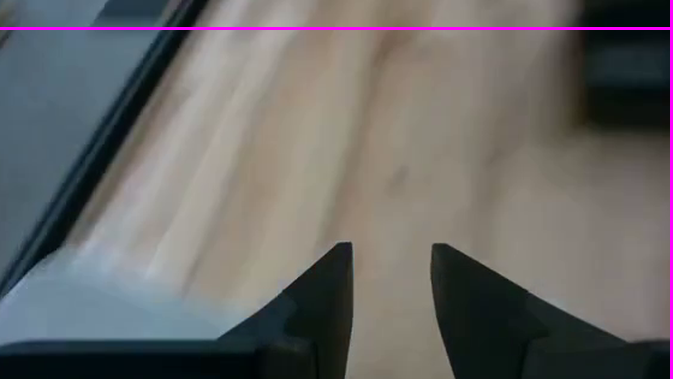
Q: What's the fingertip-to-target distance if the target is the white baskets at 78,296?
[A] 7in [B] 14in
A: B
